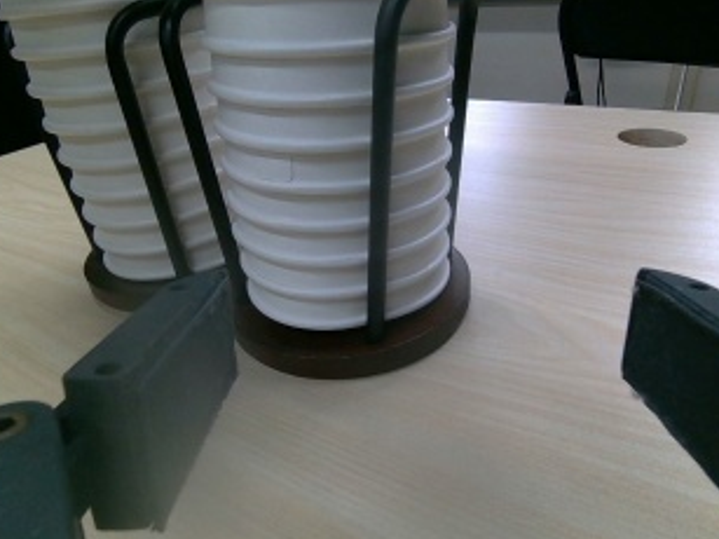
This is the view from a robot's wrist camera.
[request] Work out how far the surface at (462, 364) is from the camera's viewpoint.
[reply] approximately 18.9 cm
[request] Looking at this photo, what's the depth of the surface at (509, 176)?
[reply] approximately 33.8 cm
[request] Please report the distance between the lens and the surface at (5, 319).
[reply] approximately 24.9 cm
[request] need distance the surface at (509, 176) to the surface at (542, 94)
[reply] approximately 134.9 cm
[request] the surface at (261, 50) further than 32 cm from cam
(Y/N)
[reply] N
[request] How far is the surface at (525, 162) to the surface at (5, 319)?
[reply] approximately 32.2 cm
